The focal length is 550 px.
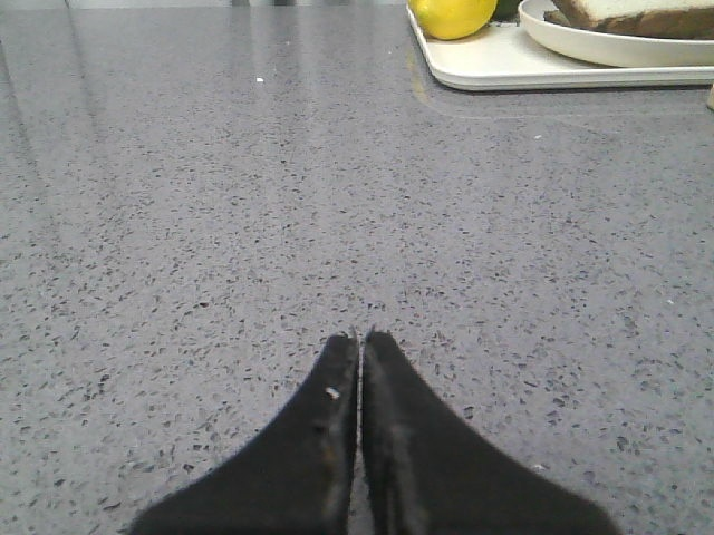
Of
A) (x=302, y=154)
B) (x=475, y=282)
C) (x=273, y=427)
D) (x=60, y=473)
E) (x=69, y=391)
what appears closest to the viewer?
(x=273, y=427)

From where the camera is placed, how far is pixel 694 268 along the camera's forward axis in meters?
0.21

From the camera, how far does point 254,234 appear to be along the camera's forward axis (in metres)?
0.24

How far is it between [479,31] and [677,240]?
0.34 meters

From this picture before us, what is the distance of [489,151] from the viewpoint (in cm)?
30.8

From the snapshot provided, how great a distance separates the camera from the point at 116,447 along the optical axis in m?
0.15

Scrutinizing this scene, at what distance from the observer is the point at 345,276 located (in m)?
0.21

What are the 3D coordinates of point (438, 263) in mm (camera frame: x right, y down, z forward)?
(33, 9, 221)

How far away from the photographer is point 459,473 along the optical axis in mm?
67

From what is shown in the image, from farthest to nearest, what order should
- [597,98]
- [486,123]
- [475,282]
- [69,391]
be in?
[597,98] > [486,123] > [475,282] > [69,391]

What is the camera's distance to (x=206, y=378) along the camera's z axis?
17.4 centimetres

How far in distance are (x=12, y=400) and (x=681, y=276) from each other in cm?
23.5

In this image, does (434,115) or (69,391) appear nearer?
(69,391)

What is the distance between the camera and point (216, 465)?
0.15 metres

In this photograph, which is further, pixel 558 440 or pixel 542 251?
pixel 542 251

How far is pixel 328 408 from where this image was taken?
0.285 ft

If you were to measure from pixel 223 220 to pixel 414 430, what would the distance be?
0.19 m

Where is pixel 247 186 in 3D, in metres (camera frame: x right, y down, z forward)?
(-0.057, -0.029, 0.280)

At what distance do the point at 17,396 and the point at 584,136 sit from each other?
301 mm

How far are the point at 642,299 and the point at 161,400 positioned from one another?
0.551 feet

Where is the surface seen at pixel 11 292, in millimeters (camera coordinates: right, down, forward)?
(-133, 19, 212)

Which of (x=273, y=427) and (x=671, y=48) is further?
(x=671, y=48)

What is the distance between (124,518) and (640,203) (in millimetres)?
240
